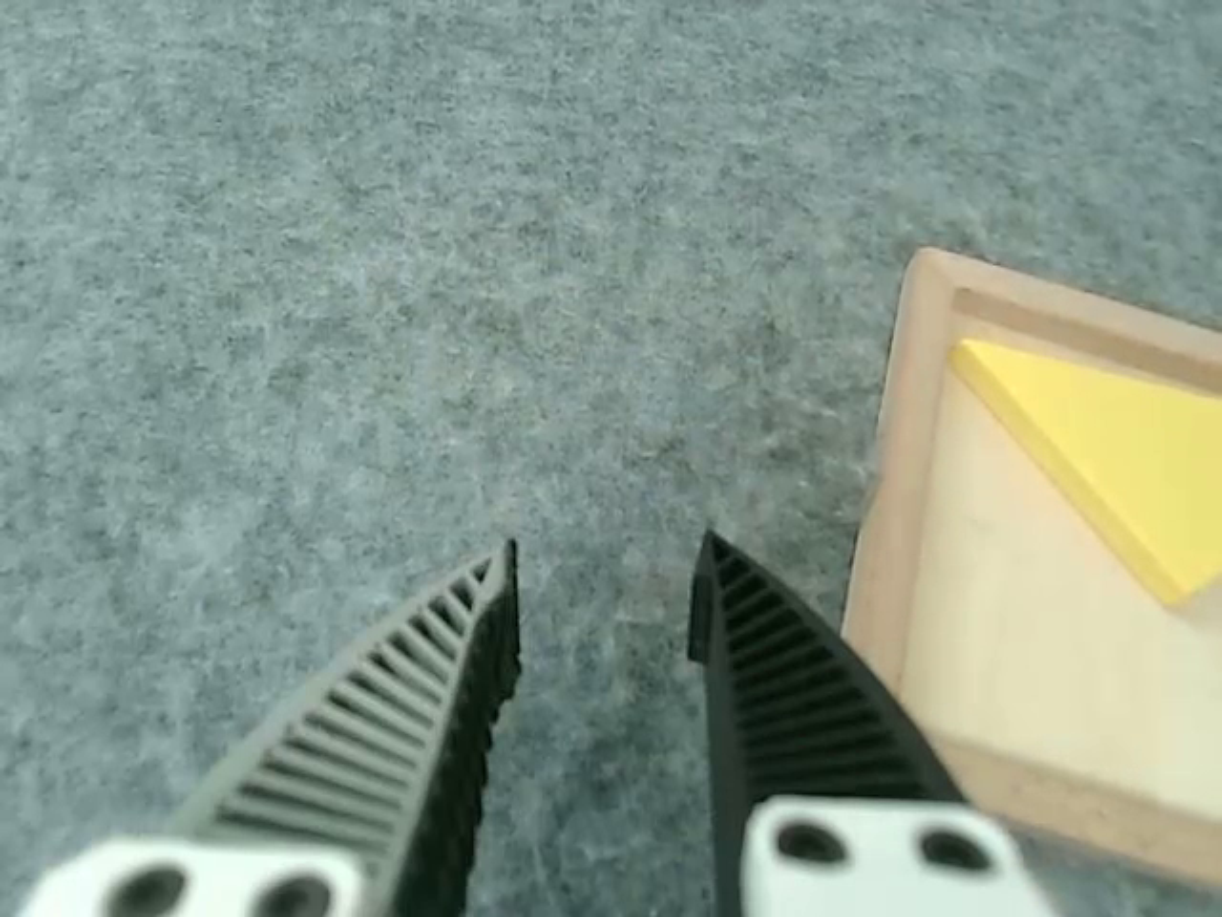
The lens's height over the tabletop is 16.0 cm.
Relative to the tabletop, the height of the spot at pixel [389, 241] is 0.0 cm.
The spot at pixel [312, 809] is 6.8 cm above the tabletop.
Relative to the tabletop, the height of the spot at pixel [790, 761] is 7.3 cm.
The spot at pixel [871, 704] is 7.1 cm above the tabletop.
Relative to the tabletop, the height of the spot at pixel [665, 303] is 0.0 cm.
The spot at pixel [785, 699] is 6.6 cm above the tabletop.
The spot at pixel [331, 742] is 6.3 cm above the tabletop.
